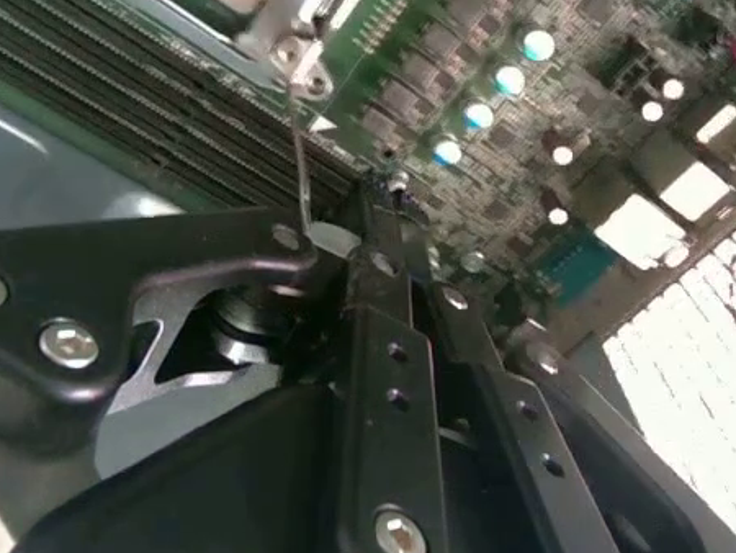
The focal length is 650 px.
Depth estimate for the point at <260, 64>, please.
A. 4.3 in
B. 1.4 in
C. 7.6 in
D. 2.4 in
C
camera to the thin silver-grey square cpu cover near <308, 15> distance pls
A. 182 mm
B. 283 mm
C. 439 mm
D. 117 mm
A
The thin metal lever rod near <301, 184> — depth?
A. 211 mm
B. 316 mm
A
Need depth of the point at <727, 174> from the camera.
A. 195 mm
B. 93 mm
A
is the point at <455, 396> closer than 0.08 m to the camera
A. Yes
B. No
B
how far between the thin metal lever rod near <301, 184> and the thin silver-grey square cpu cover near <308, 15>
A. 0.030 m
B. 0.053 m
B
